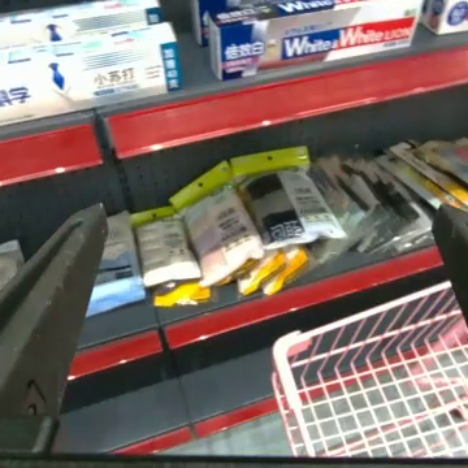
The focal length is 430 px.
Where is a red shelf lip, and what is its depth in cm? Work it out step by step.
Pixel: (177, 124)
Edge pixels: (378, 61), (387, 99)
Size in the image = √((387 - 378)² + (99 - 61)²) = 39 px
Actual size ≈ 4.1 cm
Distance from the camera = focal length · actual size / size in the image = 430 · 4.1 / 39 = 45.2 cm
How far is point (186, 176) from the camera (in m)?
0.842
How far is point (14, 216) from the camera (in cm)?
79.8
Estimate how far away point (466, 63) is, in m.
0.480
